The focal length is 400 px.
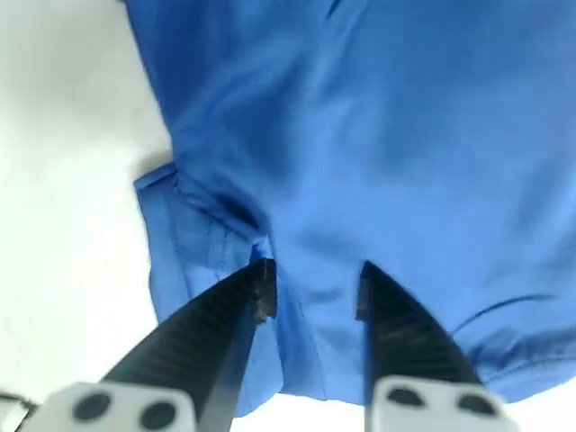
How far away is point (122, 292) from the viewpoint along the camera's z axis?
0.618ft

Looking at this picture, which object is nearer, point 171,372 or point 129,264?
point 171,372

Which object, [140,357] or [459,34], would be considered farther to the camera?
[459,34]

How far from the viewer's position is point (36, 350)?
20.6 centimetres

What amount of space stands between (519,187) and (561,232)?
0.087 ft

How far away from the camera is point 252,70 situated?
0.137 m

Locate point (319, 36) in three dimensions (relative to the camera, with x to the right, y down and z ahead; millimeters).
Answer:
(7, -59, 134)

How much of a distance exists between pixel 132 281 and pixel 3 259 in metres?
0.058

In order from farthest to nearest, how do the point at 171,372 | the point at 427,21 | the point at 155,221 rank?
the point at 155,221 > the point at 427,21 > the point at 171,372

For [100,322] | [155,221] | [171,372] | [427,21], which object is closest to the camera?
[171,372]

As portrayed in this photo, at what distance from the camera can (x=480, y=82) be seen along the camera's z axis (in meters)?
0.143

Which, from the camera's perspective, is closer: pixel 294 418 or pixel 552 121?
pixel 552 121

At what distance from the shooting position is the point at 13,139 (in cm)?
15.7

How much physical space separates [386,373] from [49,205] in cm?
15.3

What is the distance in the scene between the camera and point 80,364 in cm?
20.9

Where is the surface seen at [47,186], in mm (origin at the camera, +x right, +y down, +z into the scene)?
(-102, -12, 165)

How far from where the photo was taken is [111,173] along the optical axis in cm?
16.2

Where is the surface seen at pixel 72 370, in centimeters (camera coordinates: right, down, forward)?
(-11.7, 8.0, 21.1)

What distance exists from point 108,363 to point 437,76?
20.3 centimetres

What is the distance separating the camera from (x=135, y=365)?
3.38 inches

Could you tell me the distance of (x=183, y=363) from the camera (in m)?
0.088

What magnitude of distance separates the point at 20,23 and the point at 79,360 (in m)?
0.157

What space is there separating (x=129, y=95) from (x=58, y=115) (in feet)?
0.095
